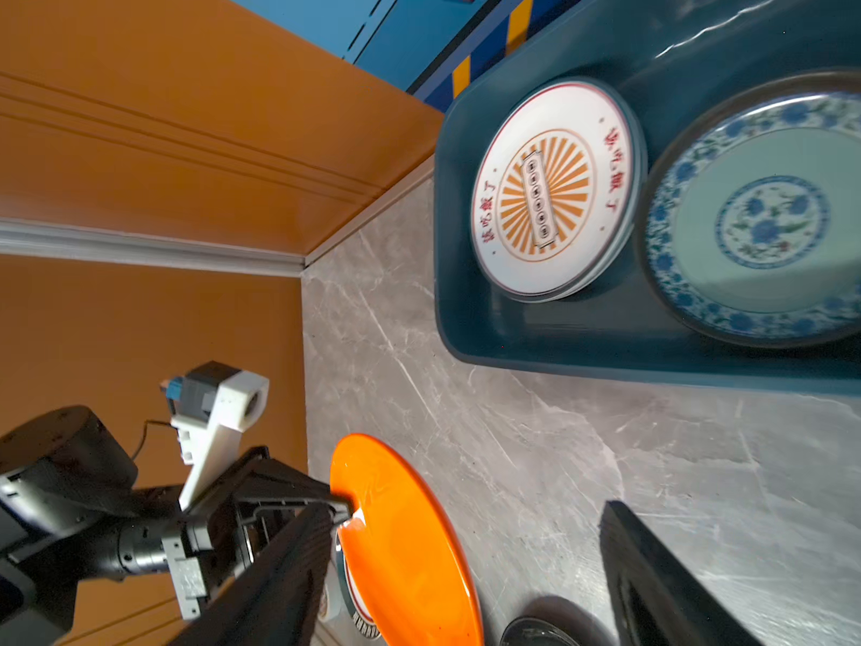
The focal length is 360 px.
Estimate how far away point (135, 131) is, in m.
0.438
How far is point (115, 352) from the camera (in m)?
0.674
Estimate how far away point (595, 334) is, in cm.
31.7
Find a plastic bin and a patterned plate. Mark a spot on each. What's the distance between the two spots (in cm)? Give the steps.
Plastic bin: at (678, 57), depth ≈ 27.1 cm
Patterned plate: at (811, 213), depth ≈ 21.3 cm
Gap across the image ≈ 13.2 cm
Depth gap = 27.1 - 21.3 = 5.8 cm
Straight-line distance = √(gap across the image² + depth gap²) = √(13.2² + 5.8²) = 14.4 cm
